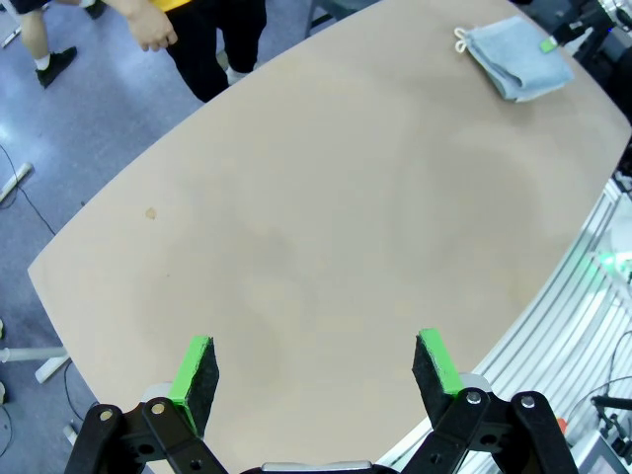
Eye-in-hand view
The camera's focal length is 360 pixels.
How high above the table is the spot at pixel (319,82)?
0.000 m

